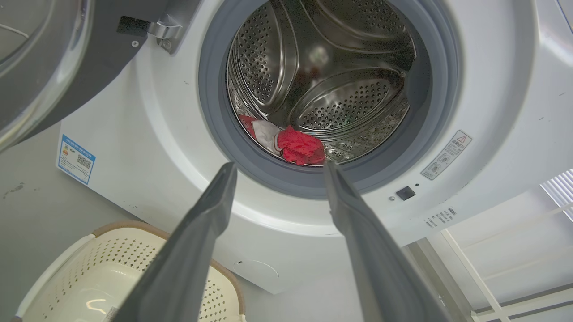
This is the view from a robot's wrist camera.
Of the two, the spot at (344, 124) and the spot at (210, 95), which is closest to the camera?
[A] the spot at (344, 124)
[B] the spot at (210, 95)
B
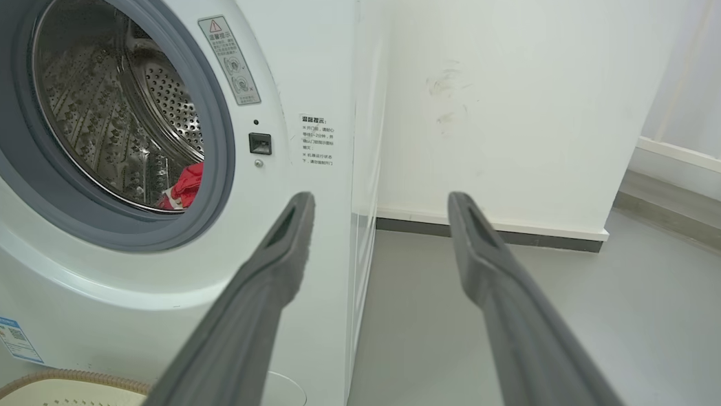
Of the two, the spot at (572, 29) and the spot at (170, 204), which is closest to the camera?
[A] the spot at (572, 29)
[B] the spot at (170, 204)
B
